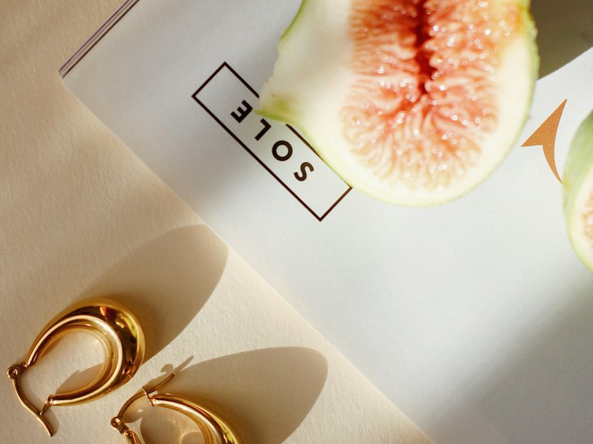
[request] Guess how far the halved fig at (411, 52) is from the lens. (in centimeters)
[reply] 18.6 cm
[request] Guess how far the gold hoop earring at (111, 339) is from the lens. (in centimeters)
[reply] 19.8 cm
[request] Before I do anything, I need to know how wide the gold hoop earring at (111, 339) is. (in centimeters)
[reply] 1.5 cm
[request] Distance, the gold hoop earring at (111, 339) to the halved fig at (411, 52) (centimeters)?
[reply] 6.7 cm
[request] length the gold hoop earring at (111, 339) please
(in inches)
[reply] 0.9 in
